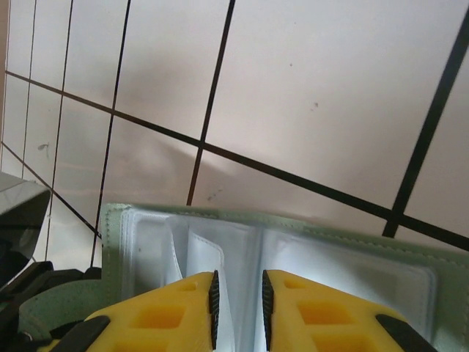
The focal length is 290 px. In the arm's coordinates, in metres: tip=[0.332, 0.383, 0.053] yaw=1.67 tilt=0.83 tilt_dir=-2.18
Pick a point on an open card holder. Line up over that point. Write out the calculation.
Open card holder: pixel (410, 257)
Spot straight below the gripper: (297, 262)
Gap right in the image ≈ 0.042 m
Gap up in the image ≈ 0.007 m
Image right, in the arm's axes = (cos(yaw), sin(yaw)) = (cos(1.67), sin(1.67)) = (-0.099, 0.995)
Image up, in the arm's axes = (-sin(yaw), cos(yaw)) = (-0.995, -0.099)
Move = gap right × image right + gap up × image up = 0.042 × (-0.099, 0.995) + 0.007 × (-0.995, -0.099) = (-0.011, 0.041) m
Goal = tip + move = (0.332, 0.383) + (-0.011, 0.041) = (0.321, 0.424) m
Length of the move = √((-0.011)² + 0.041²) = 0.042 m
Lined up before moving (within 0.02 m)? 0.042 ≥ 0.02, so no
